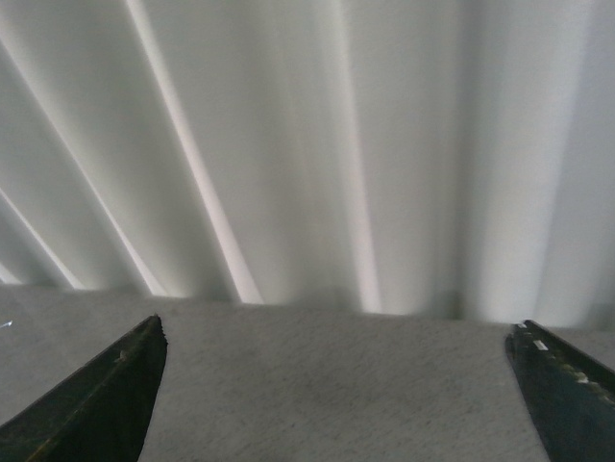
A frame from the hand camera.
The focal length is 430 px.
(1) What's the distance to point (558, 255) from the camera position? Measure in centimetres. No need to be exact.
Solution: 39
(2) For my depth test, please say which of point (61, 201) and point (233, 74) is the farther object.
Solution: point (61, 201)
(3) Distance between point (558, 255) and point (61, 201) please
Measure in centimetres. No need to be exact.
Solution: 59
